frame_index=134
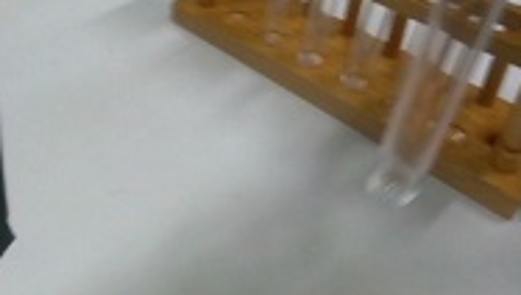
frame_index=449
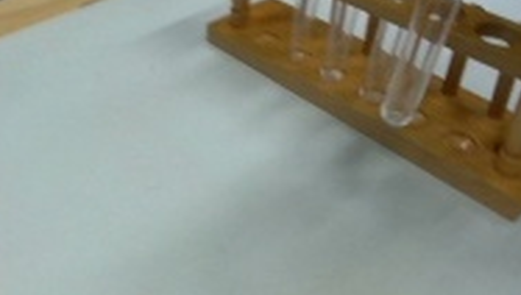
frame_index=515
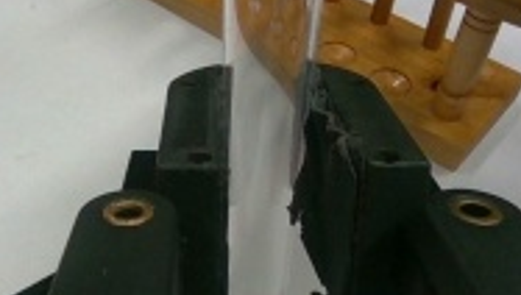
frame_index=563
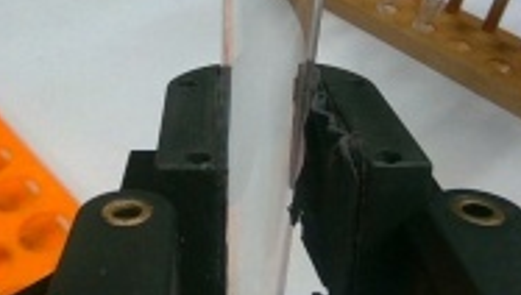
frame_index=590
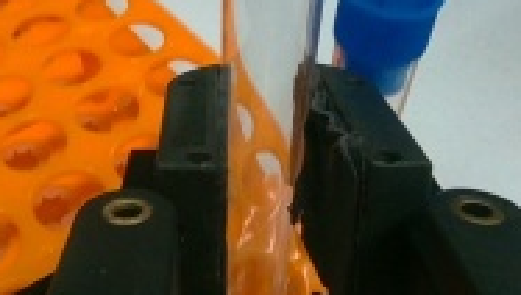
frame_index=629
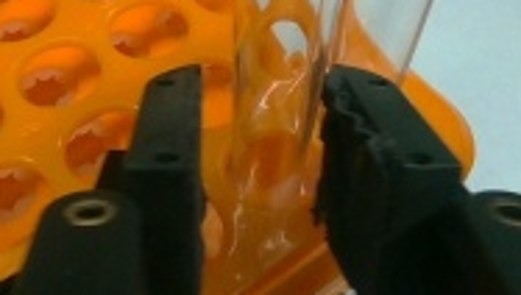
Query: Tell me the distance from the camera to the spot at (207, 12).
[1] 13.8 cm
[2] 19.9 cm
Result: [1]
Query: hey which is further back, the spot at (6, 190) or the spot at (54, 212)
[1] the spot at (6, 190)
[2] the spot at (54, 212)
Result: [1]
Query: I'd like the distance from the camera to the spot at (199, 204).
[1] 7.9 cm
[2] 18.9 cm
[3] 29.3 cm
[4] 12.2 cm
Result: [1]
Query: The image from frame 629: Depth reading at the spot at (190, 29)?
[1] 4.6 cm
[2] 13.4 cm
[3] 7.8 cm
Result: [2]
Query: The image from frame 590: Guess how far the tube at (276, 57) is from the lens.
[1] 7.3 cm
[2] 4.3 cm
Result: [1]
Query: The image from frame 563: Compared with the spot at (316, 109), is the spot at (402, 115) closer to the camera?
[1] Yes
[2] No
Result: [2]
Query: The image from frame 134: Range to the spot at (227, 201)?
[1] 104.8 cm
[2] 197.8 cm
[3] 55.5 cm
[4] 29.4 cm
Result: [4]
